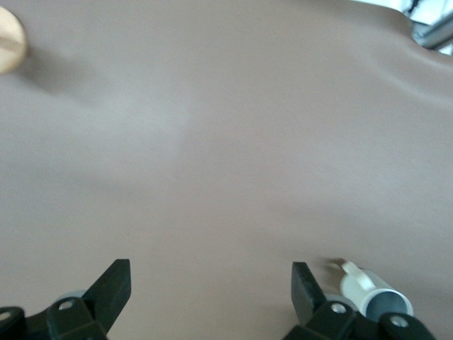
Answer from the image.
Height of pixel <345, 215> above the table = 0.0 centimetres
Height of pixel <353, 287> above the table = 5.0 centimetres
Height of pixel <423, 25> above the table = 2.0 centimetres
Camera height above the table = 54.5 centimetres
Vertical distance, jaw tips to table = 38.4 centimetres
